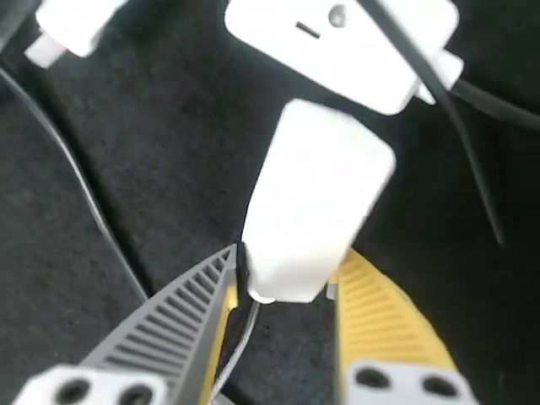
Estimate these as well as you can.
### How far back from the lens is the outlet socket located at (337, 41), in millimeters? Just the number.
97

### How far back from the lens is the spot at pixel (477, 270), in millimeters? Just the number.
123

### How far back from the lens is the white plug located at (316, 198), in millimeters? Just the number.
96

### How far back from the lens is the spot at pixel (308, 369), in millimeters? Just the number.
140

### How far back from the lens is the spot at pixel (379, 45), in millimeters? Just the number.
96

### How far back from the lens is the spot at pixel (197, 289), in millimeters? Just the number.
101

